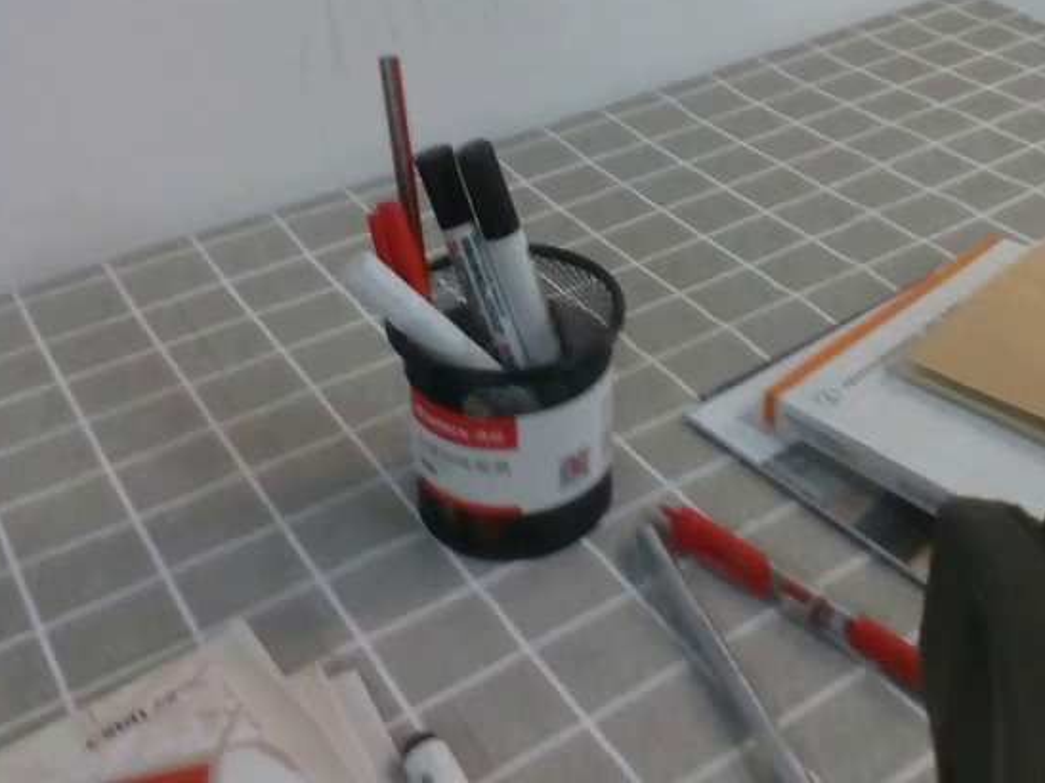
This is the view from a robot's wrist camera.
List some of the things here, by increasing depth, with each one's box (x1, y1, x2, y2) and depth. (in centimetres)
white marker: [342, 252, 501, 370], 40.4 cm
white book: [331, 670, 407, 783], 41.1 cm
silver pen: [638, 523, 814, 783], 42.0 cm
red marker: [376, 201, 432, 300], 43.0 cm
black mesh pen holder: [386, 244, 625, 560], 43.2 cm
white marker: [416, 145, 529, 369], 43.8 cm
white marker: [459, 139, 562, 367], 43.8 cm
red marker: [661, 506, 923, 691], 46.0 cm
gray book: [688, 328, 934, 584], 46.8 cm

